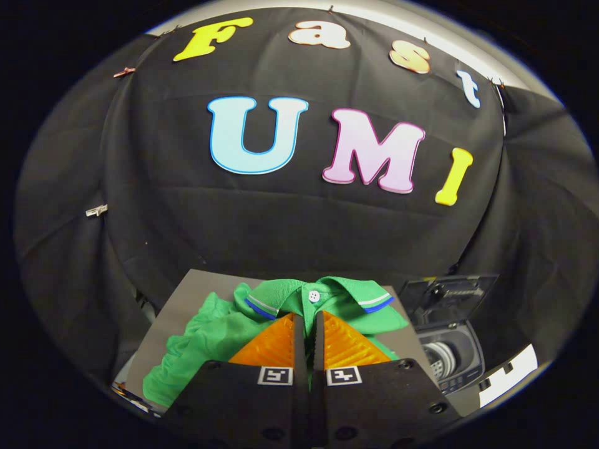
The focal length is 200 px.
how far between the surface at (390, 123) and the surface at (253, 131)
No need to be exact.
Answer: 480 mm.
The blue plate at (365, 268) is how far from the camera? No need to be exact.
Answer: No blue plate in this image.
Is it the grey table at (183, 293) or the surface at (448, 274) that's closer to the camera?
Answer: The grey table at (183, 293).
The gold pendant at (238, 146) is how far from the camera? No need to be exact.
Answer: No gold pendant in this image.
